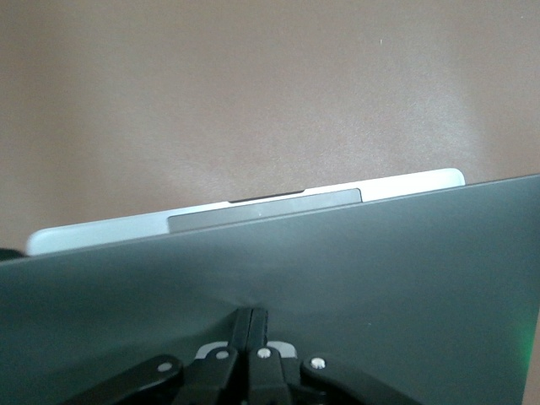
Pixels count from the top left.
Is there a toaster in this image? No
